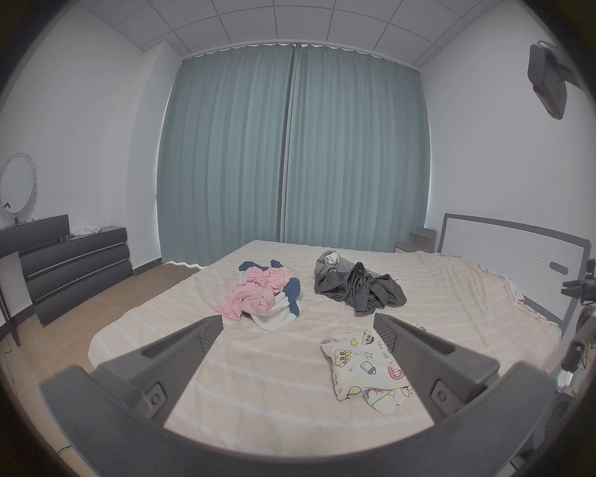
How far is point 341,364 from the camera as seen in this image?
28.1 centimetres

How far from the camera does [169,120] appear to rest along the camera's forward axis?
1.37 m

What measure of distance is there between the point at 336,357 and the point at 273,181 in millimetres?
1556

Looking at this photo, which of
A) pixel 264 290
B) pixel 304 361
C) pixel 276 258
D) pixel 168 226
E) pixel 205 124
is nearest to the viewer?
pixel 304 361

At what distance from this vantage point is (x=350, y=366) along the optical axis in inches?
10.73

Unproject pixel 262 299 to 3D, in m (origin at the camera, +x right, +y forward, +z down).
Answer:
(-0.101, 0.445, 0.175)

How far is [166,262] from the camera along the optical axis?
1.75m

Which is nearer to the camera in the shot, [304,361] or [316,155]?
[304,361]

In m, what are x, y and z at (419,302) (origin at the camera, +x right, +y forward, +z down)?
(0.545, 0.584, 0.288)

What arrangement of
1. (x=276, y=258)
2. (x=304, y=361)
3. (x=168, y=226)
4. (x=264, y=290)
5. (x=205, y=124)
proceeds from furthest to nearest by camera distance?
(x=168, y=226) > (x=205, y=124) > (x=276, y=258) > (x=264, y=290) > (x=304, y=361)

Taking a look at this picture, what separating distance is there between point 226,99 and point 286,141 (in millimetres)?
904

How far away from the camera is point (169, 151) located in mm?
1459

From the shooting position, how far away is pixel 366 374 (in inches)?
9.96

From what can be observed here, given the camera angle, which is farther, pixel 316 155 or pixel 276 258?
pixel 316 155

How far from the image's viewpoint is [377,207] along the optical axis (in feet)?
5.33

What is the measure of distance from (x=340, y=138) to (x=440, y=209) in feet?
4.37

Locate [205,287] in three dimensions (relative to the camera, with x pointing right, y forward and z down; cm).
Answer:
(-40.6, 63.6, 21.5)

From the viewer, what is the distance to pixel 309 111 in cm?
141.5

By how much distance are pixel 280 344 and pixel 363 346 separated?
22.0cm

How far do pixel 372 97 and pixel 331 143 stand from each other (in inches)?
32.45

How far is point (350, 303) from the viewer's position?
0.58 meters

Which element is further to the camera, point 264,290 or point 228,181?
point 228,181

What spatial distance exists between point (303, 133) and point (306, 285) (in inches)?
58.43
